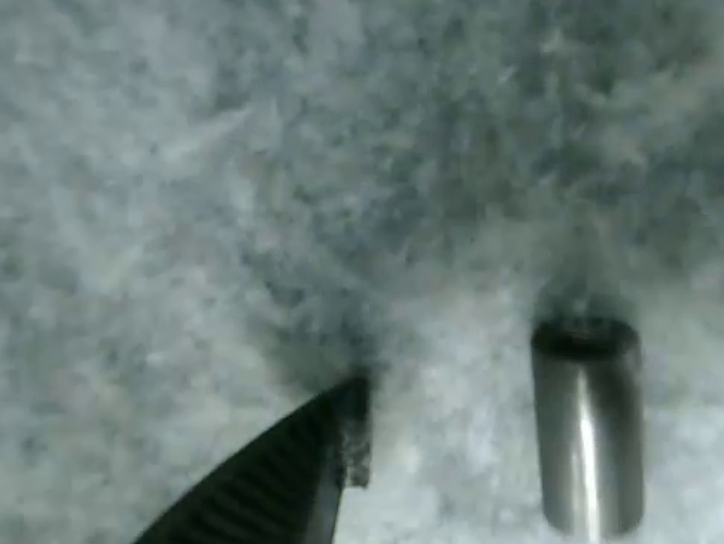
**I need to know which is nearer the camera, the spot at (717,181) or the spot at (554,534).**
the spot at (717,181)

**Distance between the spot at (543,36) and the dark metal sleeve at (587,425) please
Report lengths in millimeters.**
64 mm

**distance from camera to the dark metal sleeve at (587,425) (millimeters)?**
111 mm

